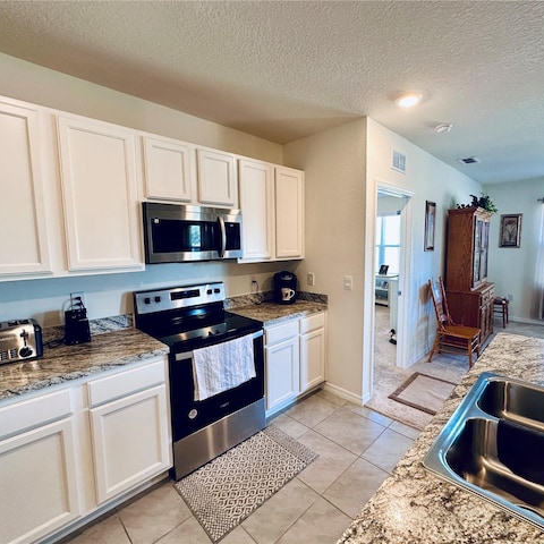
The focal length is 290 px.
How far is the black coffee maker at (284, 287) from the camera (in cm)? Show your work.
Edge pixels: (285, 270), (285, 304)
Actual size ~ 35.1 cm
Size in pixels = 304 - 270 = 34 px
Distance from the camera = focal length * actual size / size in pixels = 290 * 35.1 / 34 = 299.4 cm
